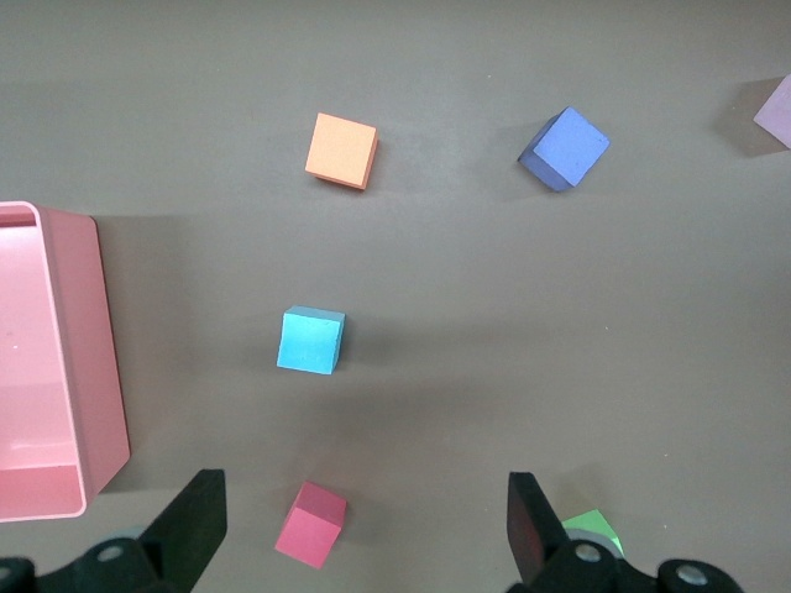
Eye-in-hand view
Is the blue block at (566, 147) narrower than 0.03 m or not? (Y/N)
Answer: N
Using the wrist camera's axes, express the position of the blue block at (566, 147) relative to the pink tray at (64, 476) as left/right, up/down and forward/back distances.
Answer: 0.568 m right / 0.365 m up / 0.072 m back
